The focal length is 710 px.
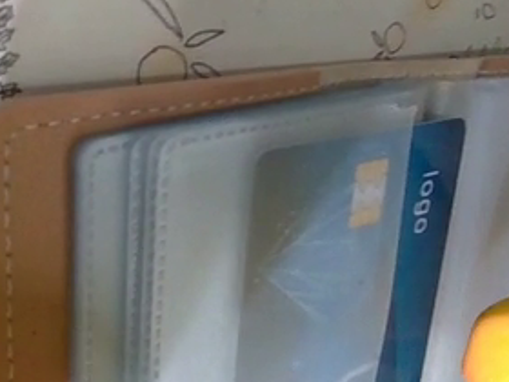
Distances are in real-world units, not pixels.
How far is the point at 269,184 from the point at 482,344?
6.1cm

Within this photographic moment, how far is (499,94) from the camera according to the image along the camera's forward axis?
0.501ft

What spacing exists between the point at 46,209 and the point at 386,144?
0.06 m

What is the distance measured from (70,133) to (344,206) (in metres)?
0.05

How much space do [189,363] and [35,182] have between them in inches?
1.49

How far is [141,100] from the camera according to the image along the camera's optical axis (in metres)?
0.09

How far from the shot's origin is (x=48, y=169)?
84mm

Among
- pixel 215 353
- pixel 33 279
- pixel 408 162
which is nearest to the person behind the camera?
pixel 33 279

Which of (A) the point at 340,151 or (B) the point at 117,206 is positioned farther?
(A) the point at 340,151

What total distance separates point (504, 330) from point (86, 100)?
3.64 inches

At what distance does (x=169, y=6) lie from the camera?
9.5 centimetres

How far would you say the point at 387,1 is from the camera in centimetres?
12.8

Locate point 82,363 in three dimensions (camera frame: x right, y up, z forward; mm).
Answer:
(-23, -23, 94)

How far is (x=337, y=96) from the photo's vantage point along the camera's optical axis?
0.383 ft

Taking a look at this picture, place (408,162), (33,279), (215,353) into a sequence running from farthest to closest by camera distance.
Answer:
1. (408,162)
2. (215,353)
3. (33,279)

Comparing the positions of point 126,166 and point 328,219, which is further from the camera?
point 328,219

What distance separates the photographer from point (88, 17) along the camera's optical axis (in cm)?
8.7

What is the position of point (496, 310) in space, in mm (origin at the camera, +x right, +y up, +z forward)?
(44, -22, 140)

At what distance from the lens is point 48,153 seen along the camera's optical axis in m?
0.08

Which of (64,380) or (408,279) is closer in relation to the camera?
(64,380)

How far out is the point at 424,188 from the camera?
0.449 feet

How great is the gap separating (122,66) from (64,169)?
1.7 cm

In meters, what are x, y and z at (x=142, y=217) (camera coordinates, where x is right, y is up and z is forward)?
(-0.015, -0.003, 0.093)
